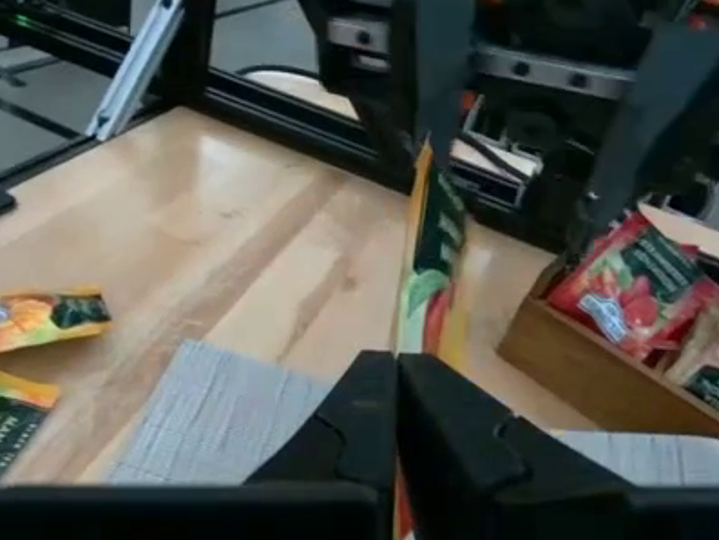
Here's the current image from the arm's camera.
- depth from camera for pixel (60,8)
(Unit: m)
- 0.613 metres.
- Pixel (76,173) to pixel (278,294), how far, in m?
- 0.187 metres.
- Say which is nearer to the lens: pixel (245,450) or pixel (76,173).
- Pixel (245,450).
- Is pixel (288,310) less than 0.7 metres from the camera?
- Yes.
- Identify the one closer to the camera: pixel (6,104) or pixel (629,223).
- Pixel (629,223).
- Estimate depth: pixel (278,294). (Unit: m)
- 0.379 metres.
